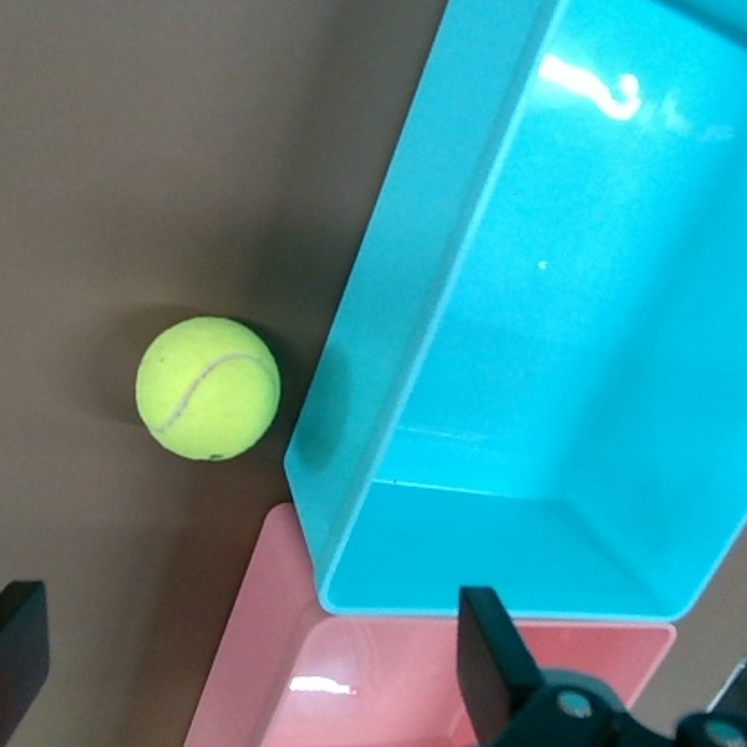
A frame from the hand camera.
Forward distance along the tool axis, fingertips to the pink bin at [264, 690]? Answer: ~0.174 meters
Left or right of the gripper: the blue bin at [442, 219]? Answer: right
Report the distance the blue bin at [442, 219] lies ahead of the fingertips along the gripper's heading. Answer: ~0.122 meters
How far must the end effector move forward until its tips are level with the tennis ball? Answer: ~0.139 meters
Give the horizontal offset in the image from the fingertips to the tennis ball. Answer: left by 0.030 meters
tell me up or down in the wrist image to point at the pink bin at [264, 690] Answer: down
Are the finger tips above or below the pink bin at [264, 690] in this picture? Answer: above
